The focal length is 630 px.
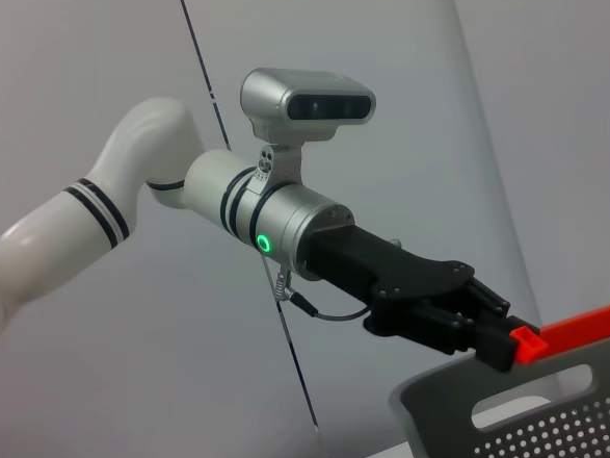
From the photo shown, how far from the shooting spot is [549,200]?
76.7cm

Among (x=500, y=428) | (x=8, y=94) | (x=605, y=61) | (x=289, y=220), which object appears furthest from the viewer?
(x=8, y=94)

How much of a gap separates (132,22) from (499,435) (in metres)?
0.62

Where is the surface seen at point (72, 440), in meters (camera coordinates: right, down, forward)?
(-0.288, 0.262, 0.788)

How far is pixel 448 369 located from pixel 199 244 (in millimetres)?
404

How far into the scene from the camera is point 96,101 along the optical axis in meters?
0.78

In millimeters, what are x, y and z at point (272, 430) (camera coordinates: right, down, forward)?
(-43, 269, 842)

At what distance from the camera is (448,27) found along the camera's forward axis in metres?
0.82

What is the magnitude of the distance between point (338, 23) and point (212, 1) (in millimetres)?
158

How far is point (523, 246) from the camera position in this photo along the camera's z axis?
2.742 ft

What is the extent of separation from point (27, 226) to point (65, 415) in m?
0.39

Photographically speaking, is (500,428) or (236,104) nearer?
(500,428)

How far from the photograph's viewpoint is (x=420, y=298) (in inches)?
15.38

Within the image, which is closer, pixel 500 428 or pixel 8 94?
pixel 500 428

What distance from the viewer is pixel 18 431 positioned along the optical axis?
0.78 metres

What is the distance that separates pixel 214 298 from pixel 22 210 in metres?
0.25

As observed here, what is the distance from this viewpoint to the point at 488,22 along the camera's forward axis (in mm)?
765

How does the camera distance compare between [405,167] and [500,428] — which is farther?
[405,167]

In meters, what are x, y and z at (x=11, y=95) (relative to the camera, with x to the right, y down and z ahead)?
(-0.349, -0.159, 0.765)

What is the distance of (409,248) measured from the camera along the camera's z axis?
85.1cm

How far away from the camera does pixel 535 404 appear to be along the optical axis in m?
0.84

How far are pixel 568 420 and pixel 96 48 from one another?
65.4 centimetres

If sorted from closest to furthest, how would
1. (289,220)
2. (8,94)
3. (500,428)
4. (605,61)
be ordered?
(289,220)
(500,428)
(605,61)
(8,94)
